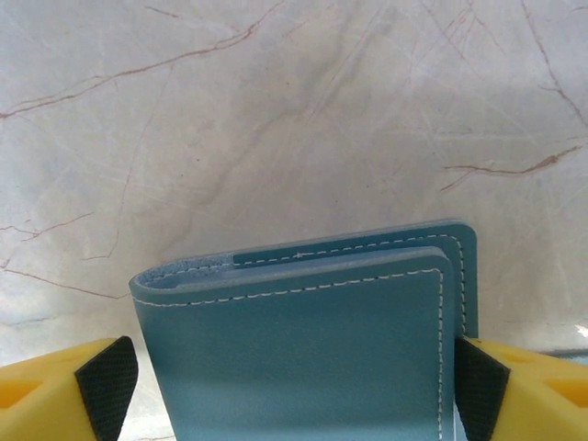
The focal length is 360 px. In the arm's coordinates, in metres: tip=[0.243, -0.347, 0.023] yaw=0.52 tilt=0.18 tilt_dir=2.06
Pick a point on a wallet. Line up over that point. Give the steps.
Wallet: at (322, 339)
Spot straight below the gripper: (291, 358)
Gap right in the image ≈ 0.007 m
Gap up in the image ≈ 0.014 m
Image right, in the arm's axes = (cos(yaw), sin(yaw)) = (cos(0.52), sin(0.52)) = (0.868, 0.497)
Image up, in the arm's axes = (-sin(yaw), cos(yaw)) = (-0.497, 0.868)
Move = gap right · image right + gap up · image up = 0.007 · (0.868, 0.497) + 0.014 · (-0.497, 0.868) = (-0.001, 0.016) m
Goal = tip + move = (0.243, -0.347) + (-0.001, 0.016) = (0.242, -0.331) m
Length of the move = √((-0.001)² + 0.016²) = 0.016 m
Lined up to begin with (within 0.02 m)? 0.016 < 0.02, so yes
